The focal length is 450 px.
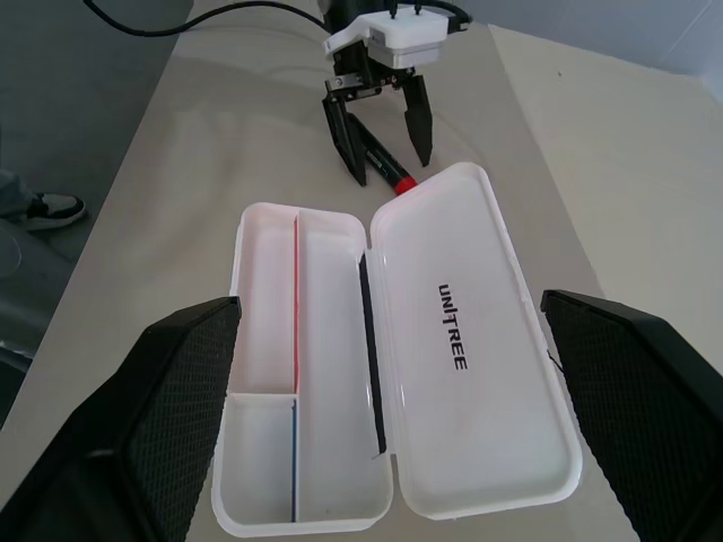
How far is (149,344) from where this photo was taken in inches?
2.79

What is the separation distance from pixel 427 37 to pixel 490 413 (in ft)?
0.72

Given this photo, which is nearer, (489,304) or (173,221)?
(489,304)

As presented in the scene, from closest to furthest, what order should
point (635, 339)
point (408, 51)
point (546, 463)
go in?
point (635, 339) → point (546, 463) → point (408, 51)

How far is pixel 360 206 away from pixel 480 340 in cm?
16.4

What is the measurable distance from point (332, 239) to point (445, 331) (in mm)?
118

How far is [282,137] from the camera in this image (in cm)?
37.0

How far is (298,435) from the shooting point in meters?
0.24

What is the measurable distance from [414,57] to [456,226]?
4.42 inches

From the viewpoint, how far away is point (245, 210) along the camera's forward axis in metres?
0.30

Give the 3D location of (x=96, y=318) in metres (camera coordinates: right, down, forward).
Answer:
(-0.145, 0.027, 0.247)

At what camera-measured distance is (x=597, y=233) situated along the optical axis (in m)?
0.41

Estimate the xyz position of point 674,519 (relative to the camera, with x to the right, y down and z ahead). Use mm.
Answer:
(44, 34, 61)

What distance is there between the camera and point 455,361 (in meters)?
0.23

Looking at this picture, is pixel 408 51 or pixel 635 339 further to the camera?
pixel 408 51

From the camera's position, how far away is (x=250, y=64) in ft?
1.36

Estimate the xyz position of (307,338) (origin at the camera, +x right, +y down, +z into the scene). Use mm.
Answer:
(-29, 41, 272)

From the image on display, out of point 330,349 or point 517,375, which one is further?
point 330,349

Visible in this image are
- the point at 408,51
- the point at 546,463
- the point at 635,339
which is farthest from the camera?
the point at 408,51

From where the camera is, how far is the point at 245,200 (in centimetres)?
32.4

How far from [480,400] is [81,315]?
218mm

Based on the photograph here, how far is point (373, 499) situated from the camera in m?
0.23

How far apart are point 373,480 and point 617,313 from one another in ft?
0.63
